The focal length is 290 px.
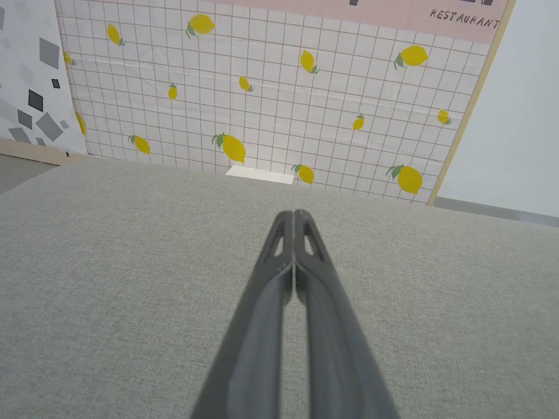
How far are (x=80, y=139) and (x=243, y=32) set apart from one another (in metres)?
0.73

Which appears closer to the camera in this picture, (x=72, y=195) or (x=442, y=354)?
(x=442, y=354)

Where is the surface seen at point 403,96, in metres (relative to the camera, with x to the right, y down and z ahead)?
(0.351, -0.321, 0.789)

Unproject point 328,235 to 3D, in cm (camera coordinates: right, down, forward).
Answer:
(5.7, 3.0, 33.3)

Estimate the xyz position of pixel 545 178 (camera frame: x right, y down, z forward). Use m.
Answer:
(0.986, -0.114, 1.005)

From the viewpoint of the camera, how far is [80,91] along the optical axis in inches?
36.95

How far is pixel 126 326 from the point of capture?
216 millimetres

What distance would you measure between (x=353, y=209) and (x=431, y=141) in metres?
0.59

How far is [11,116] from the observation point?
3.386ft

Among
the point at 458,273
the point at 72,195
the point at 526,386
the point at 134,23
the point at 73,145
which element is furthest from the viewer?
the point at 73,145

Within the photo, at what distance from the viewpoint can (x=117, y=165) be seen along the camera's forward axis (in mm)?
456

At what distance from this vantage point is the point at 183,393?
0.18 m

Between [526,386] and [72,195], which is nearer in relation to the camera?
[526,386]

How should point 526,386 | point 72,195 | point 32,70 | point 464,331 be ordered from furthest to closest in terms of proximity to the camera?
1. point 32,70
2. point 72,195
3. point 464,331
4. point 526,386

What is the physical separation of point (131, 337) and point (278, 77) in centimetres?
78.2

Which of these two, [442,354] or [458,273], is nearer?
[442,354]

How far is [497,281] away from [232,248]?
28.2cm

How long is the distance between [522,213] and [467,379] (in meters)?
1.20

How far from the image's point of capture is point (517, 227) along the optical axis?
0.42m

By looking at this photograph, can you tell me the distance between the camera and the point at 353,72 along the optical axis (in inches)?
30.63

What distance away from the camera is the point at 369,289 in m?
0.27

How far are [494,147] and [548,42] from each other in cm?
34.7

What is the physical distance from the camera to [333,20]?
722 mm
